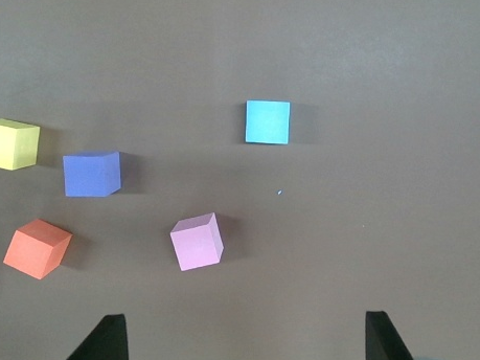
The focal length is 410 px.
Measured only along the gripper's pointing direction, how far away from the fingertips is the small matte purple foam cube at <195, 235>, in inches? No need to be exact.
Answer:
17 in
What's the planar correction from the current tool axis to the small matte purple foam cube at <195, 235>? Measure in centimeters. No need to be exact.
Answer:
Left: 10 cm; down: 8 cm
